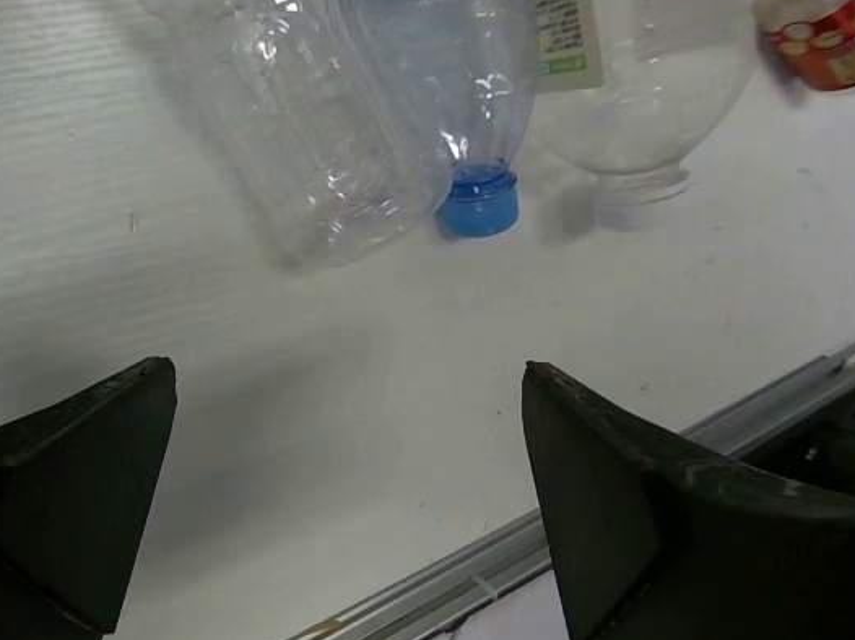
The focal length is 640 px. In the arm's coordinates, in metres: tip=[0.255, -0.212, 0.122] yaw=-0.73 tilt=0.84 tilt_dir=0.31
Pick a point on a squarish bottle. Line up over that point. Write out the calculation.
Squarish bottle: at (338, 174)
Going straight down, the gripper lands at: (212, 299)
Offset right in the image ≈ 0.053 m
Offset up in the image ≈ 0.047 m
Image right, in the arm's axes = (cos(yaw), sin(yaw)) = (cos(-0.73), sin(-0.73)) = (0.745, -0.667)
Image up, in the arm's axes = (-sin(yaw), cos(yaw)) = (0.667, 0.745)
Move = offset right × image right + offset up × image up = 0.053 × (0.745, -0.667) + 0.047 × (0.667, 0.745) = (0.071, 0.000) m
New position = tip + move = (0.255, -0.212) + (0.071, 0.000) = (0.326, -0.212) m
Distance to move = √(0.071² + 0.000²) = 0.071 m
Lined up to begin with (within 0.02 m)? 0.071 ≥ 0.02, so no
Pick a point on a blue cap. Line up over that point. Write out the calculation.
Blue cap: at (480, 208)
Going straight down, the gripper lands at: (212, 299)
Offset right in the image ≈ 0.107 m
Offset up in the image ≈ 0.034 m
Image right, in the arm's axes = (cos(yaw), sin(yaw)) = (cos(-0.73), sin(-0.73)) = (0.745, -0.667)
Image up, in the arm's axes = (-sin(yaw), cos(yaw)) = (0.667, 0.745)
Move = offset right × image right + offset up × image up = 0.107 × (0.745, -0.667) + 0.034 × (0.667, 0.745) = (0.102, -0.046) m
New position = tip + move = (0.255, -0.212) + (0.102, -0.046) = (0.357, -0.258) m
Distance to move = √(0.102² + (-0.046)²) = 0.112 m
Lined up to begin with (within 0.02 m)? 0.112 ≥ 0.02, so no
